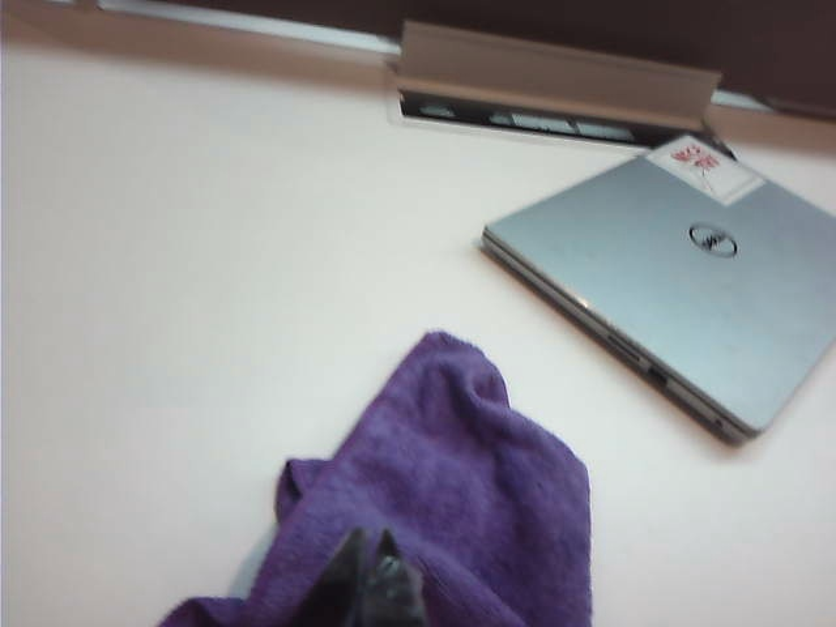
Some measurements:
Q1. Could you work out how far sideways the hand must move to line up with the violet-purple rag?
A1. right: 1.3 inches

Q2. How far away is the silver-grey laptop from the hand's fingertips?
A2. around 16.9 inches

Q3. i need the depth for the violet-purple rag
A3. around 11.6 inches

